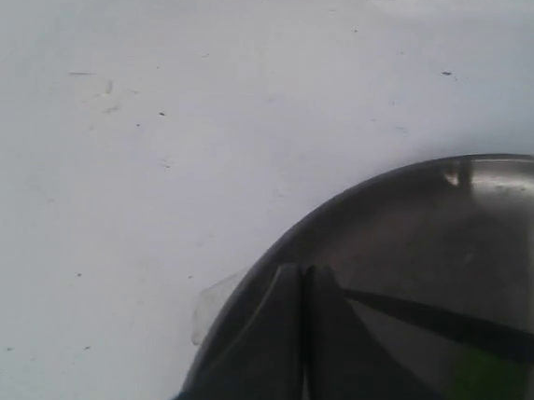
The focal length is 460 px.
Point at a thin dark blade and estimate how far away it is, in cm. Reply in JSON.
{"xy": [448, 325], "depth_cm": 19.4}
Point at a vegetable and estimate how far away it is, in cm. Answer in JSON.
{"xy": [485, 383], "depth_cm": 18.2}
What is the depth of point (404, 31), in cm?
29.2
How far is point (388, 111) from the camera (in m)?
0.26
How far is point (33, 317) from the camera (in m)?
0.21
